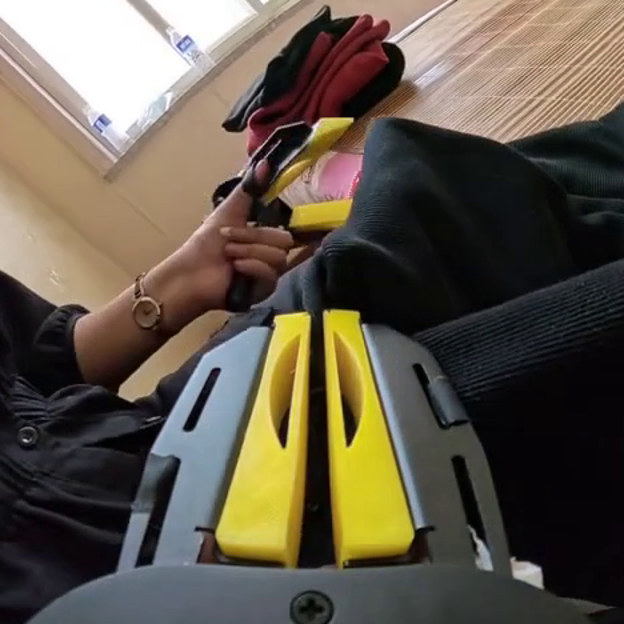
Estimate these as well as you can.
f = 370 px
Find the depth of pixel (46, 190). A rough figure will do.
170 cm.

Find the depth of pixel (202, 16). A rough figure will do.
164 cm.

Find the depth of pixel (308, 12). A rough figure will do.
161 cm.

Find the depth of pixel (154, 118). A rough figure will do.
173 cm.

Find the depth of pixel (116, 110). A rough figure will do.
172 cm.

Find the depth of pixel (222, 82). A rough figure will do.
171 cm.

